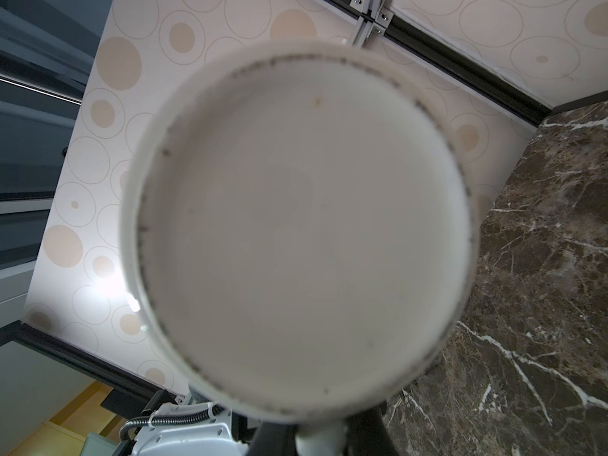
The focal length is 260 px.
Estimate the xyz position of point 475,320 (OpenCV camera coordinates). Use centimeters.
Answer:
(30.8, 15.6, 43.5)

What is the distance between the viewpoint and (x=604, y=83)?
0.387 m

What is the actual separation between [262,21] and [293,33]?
72 millimetres

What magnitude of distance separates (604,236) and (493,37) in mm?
365

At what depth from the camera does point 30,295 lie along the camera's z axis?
28.84 inches

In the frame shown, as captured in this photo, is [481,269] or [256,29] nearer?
[481,269]

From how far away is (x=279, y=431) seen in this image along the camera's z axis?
0.209ft

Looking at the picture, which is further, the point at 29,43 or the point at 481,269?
the point at 29,43

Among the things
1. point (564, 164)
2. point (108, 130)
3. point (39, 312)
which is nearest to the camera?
point (564, 164)

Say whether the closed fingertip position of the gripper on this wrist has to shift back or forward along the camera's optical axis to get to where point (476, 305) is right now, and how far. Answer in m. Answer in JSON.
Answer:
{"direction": "forward", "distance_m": 0.352}

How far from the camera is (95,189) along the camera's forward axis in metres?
0.667

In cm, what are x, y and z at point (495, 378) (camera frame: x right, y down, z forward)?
(28.1, 20.6, 35.3)

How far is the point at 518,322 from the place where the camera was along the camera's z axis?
1.166ft

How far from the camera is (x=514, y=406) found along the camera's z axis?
31.4cm

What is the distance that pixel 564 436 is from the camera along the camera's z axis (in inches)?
9.96

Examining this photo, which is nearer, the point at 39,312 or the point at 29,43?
the point at 39,312

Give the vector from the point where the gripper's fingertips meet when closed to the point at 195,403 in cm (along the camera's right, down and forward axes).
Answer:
(-13.7, 15.2, 22.9)

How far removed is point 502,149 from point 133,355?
1070mm

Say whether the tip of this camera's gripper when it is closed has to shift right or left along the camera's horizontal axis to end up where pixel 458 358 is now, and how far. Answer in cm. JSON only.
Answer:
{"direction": "right", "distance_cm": 27.1}

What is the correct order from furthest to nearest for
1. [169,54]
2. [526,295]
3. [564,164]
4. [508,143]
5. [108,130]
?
[108,130] > [169,54] > [508,143] > [564,164] > [526,295]

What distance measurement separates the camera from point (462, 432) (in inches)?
14.49

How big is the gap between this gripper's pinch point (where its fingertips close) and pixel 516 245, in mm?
489

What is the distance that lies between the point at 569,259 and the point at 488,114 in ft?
1.212

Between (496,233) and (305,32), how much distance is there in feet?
1.869

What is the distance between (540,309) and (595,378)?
97mm

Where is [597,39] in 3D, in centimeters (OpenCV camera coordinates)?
(43.1, -25.9, 33.9)

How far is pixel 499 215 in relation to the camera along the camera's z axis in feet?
1.607
